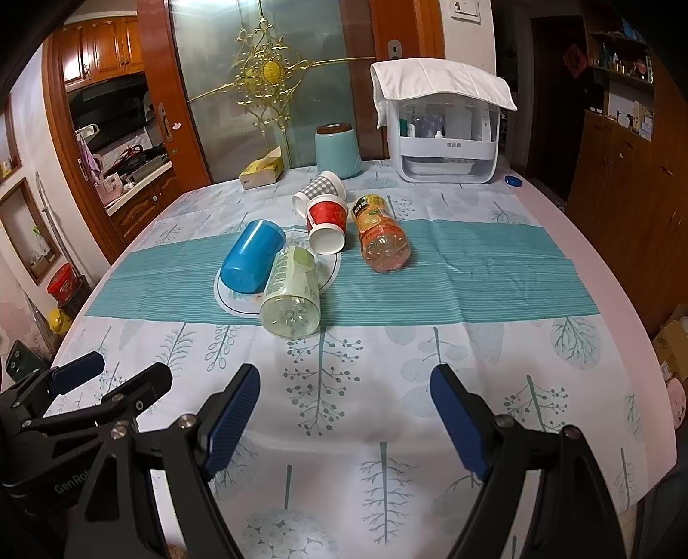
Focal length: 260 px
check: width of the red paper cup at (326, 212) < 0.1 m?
yes

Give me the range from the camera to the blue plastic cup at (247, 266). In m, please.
0.325

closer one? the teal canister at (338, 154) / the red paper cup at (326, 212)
red paper cup

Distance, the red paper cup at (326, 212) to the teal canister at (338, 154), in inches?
11.2

